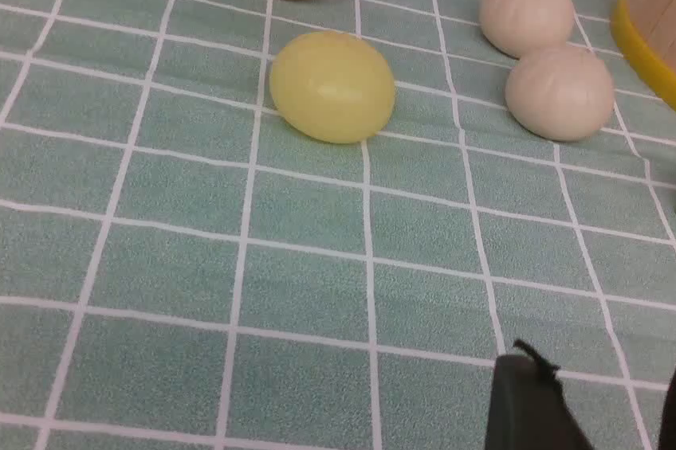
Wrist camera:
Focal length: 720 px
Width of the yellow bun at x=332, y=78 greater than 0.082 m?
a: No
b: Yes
a: No
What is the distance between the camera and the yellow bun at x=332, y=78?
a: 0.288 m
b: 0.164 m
a: 0.288 m
